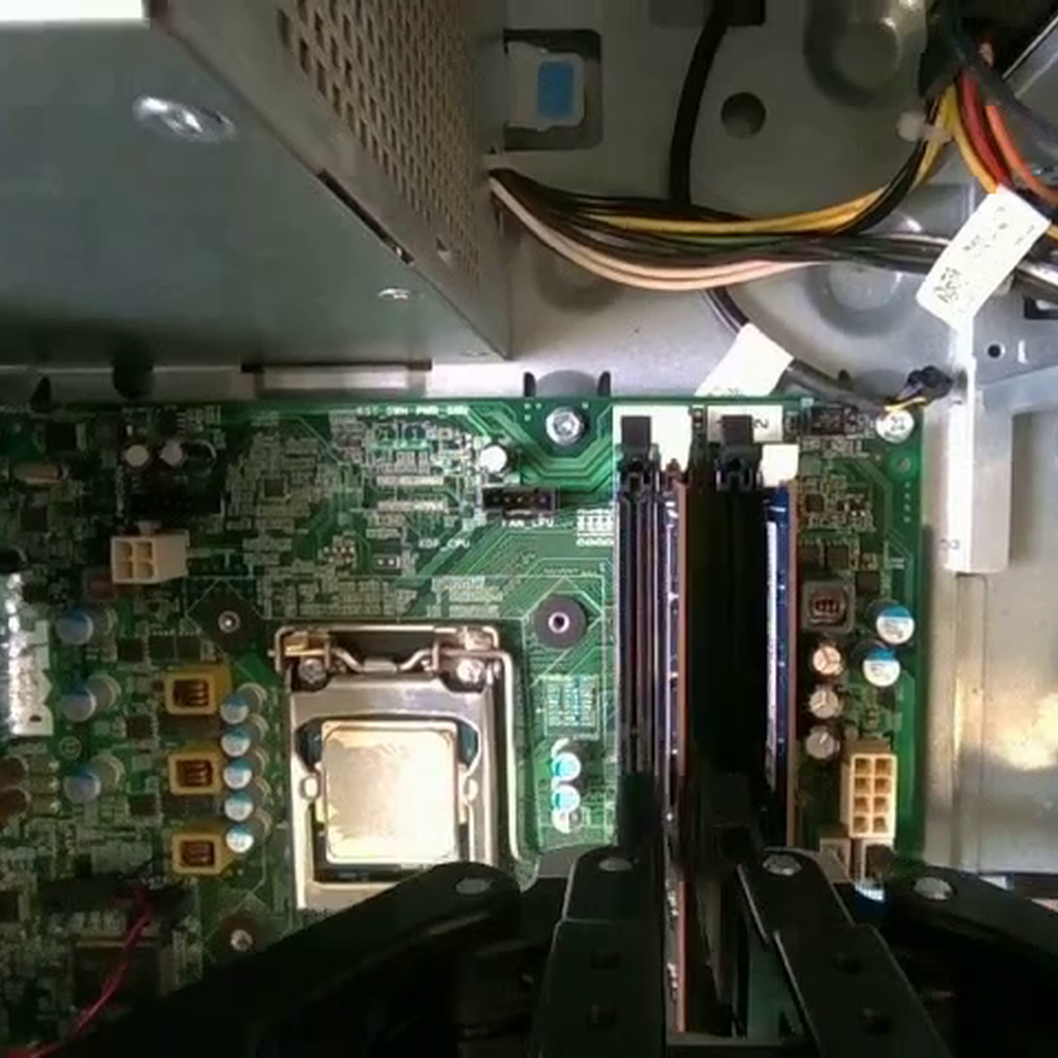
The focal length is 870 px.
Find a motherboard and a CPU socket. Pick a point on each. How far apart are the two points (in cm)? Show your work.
Motherboard: at (252, 662), depth ≈ 19.6 cm
CPU socket: at (395, 704), depth ≈ 19.2 cm
Gap across the image ≈ 3.5 cm
Depth gap = 19.6 - 19.2 = 0.4 cm
Total distance = √(gap across the image² + depth gap²) = √(3.5² + 0.4²) = 3.5 cm
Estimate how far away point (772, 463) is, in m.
0.171
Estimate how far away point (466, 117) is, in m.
0.148
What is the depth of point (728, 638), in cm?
17.2
